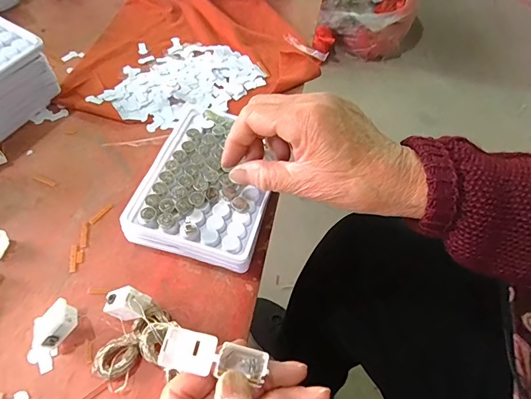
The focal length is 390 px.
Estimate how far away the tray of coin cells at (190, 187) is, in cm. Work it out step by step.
Endpoints: (226, 112), (183, 256)
Actual span: about 12.0 cm
Span in the image = sqrt((226 - 183)^2 + (256 - 112)^2) = 150 px
Depth = focal length * actual span / span in the image = 390 * 12.0 / 150 = 31.2 cm
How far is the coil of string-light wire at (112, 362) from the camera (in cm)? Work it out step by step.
Endpoints: (133, 332), (108, 387)
Actual span: about 3.7 cm
Span in the image = sqrt((133 - 108)^2 + (387 - 332)^2) = 60 px
Depth = focal length * actual span / span in the image = 390 * 3.7 / 60 = 24.1 cm
